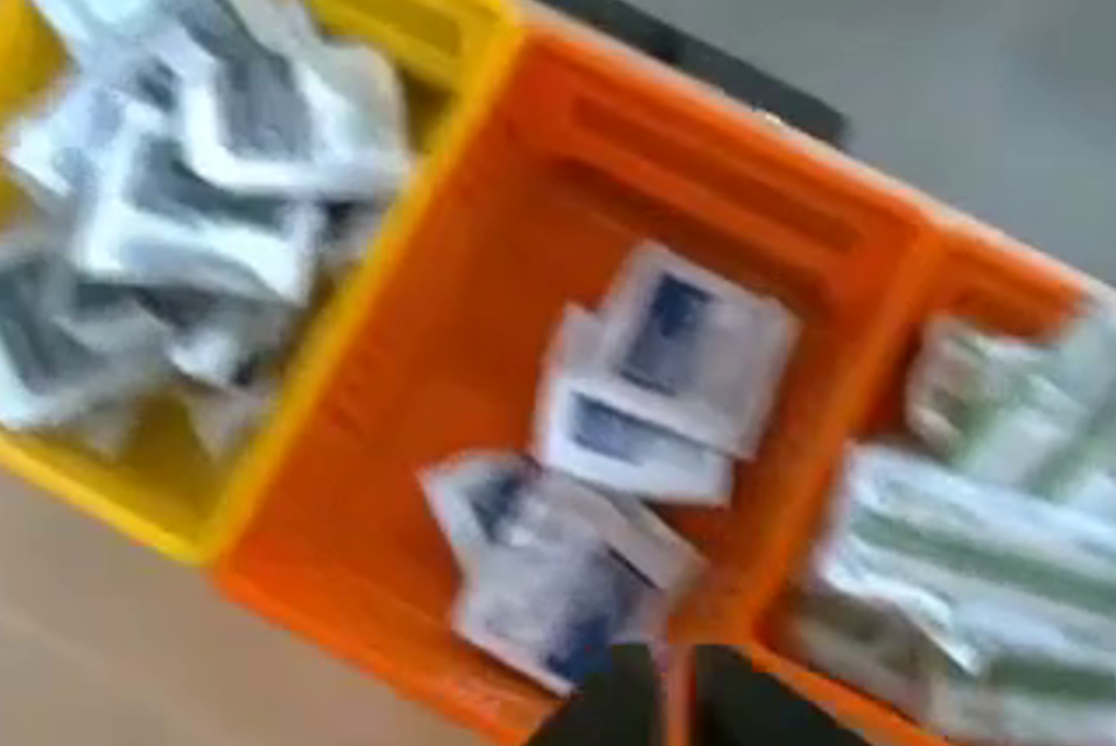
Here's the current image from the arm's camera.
- the orange tray near (613,159) observed depth: 0.296 metres
- the small thin packet near (690,351) width estimate: 0.052 metres
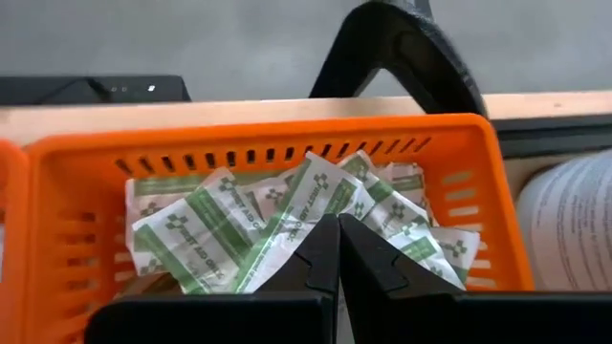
- the small thin packet near (201,234) observed depth: 0.102 metres
